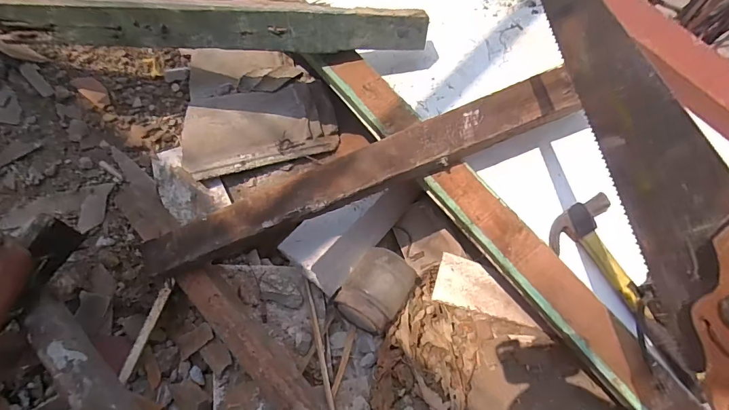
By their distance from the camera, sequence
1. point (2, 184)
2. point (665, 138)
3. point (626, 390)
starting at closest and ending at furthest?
point (665, 138) → point (626, 390) → point (2, 184)

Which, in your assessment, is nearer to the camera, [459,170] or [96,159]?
[459,170]

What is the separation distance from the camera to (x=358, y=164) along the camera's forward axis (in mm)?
524

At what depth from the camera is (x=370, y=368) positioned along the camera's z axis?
2.163 ft

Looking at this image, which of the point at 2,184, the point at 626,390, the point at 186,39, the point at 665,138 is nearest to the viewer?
the point at 665,138

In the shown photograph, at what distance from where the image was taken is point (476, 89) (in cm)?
60.7

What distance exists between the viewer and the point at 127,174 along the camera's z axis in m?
0.666

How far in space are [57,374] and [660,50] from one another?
88.3 centimetres

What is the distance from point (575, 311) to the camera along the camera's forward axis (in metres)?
0.478

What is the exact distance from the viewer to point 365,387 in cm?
63.0

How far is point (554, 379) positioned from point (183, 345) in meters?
0.575

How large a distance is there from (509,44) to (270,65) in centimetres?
43.9

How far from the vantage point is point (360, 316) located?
0.615 m

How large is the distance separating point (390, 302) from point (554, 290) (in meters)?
0.245

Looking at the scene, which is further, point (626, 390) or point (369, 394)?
point (369, 394)

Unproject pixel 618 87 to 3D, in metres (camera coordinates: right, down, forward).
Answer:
(0.195, -0.090, 0.306)

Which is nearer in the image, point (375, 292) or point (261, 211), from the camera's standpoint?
point (261, 211)

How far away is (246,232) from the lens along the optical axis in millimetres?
530

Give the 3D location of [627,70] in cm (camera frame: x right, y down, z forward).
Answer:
(19.4, -9.9, 29.3)

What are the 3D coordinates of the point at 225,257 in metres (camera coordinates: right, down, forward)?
(-0.244, 0.093, 0.700)

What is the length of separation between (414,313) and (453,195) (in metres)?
0.251

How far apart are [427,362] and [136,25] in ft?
2.130

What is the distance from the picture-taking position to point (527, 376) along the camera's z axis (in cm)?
57.2
